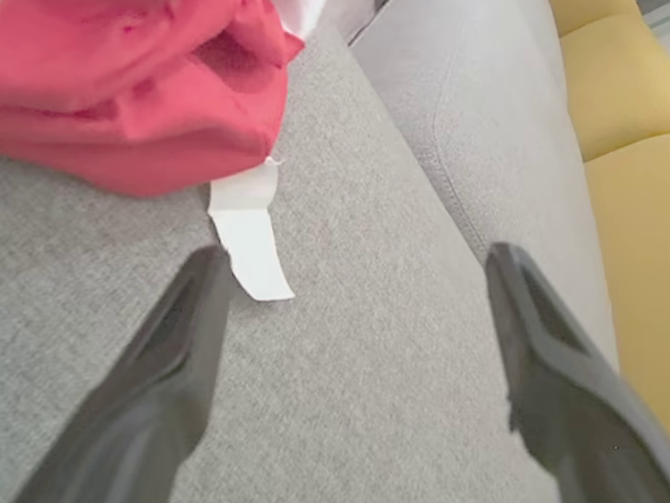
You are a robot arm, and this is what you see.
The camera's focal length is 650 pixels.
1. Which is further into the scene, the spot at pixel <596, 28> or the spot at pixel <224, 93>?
spot at pixel <596, 28>
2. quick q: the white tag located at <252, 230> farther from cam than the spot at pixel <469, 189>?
No.
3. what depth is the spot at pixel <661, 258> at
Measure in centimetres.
120.5
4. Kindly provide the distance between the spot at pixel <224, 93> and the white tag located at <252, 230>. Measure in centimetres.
6.2
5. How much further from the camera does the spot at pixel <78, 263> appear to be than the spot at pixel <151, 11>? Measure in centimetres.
3.3
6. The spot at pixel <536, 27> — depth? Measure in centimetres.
164.1
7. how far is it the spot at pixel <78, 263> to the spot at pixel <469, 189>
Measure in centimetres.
53.3
